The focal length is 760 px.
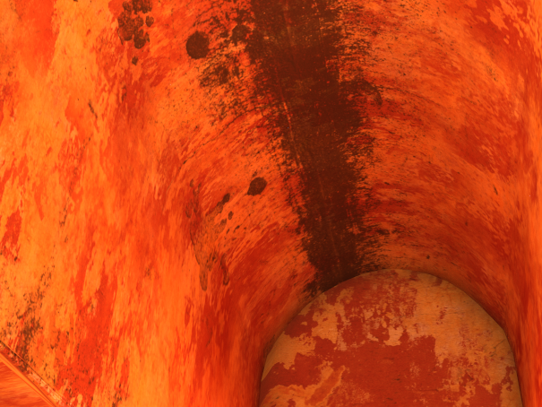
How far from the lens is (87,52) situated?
12.1 ft

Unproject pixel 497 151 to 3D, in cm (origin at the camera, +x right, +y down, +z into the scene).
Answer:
(137, -34, 465)

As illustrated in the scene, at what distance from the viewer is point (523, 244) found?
475 centimetres

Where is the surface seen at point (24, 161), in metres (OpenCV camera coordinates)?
(-0.84, -0.13, 3.06)

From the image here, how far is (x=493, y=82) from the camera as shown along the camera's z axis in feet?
14.1

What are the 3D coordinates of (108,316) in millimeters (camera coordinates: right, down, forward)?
(-673, 499, 3583)

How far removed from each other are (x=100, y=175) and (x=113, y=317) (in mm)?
625

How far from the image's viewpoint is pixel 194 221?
4874 mm

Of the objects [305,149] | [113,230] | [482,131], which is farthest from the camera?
[305,149]

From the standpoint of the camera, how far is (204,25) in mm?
4429

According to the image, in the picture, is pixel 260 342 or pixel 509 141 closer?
pixel 509 141

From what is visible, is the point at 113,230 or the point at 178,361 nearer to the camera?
the point at 113,230

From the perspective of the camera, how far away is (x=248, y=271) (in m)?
5.68

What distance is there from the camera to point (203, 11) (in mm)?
4380

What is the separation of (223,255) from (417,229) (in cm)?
163

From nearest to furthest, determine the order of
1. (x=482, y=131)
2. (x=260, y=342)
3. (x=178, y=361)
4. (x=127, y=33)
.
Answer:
(x=127, y=33) < (x=178, y=361) < (x=482, y=131) < (x=260, y=342)

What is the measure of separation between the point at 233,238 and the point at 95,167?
1838 millimetres

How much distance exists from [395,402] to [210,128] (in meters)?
2.55

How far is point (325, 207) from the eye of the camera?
5.90 m

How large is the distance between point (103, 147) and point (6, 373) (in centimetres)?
120

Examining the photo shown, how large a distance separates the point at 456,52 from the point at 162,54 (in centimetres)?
160

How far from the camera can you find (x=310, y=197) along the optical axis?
5759 mm

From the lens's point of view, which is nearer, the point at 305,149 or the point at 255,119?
the point at 255,119
